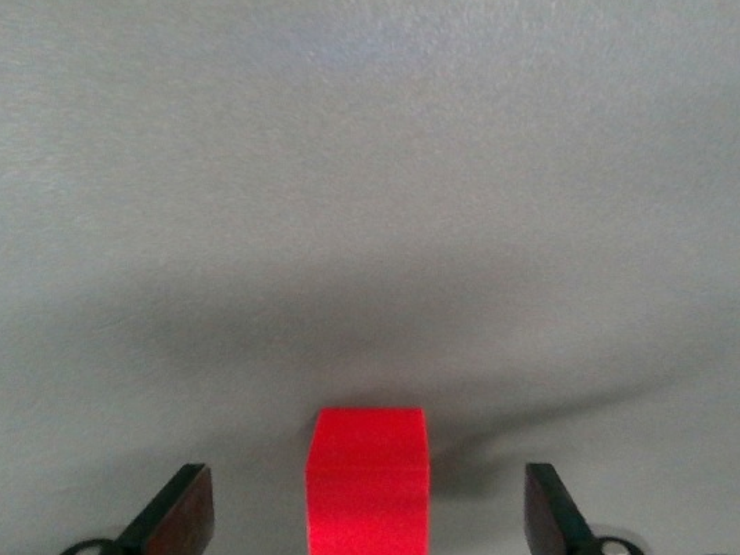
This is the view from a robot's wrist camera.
What distance separates the red cube at (369, 486) from the camera? (in inches) Digits only.
5.5

What distance separates the spot at (615, 344) from the camera? (in inches) Digits only.
6.8

What distance separates the spot at (609, 372) from the camera? (in inches) Digits only.
6.9

What distance separates the spot at (155, 220) from the camera? (in inches) Digits only.
6.6

What distance separates the spot at (291, 232) from the camera? (in inches) Digits only.
6.6

